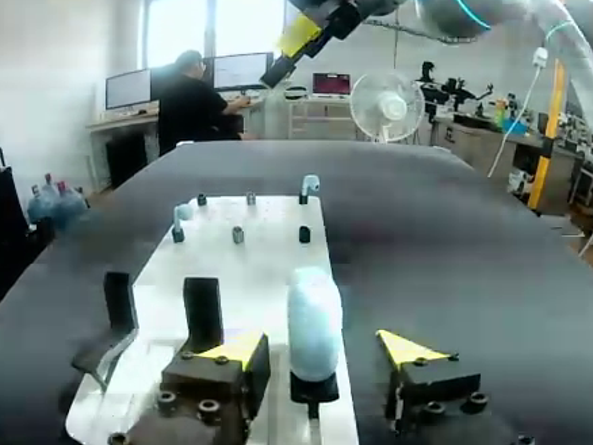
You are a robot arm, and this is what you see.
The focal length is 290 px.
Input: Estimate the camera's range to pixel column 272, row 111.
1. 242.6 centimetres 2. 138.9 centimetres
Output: 1
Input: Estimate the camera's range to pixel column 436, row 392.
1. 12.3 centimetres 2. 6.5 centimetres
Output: 2
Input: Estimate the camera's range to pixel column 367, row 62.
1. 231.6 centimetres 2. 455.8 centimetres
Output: 1
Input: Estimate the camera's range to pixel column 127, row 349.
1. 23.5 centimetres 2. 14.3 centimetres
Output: 2
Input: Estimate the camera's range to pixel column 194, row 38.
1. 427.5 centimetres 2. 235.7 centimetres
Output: 2
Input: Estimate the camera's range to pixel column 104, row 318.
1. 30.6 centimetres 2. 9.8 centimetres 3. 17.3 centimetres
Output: 3
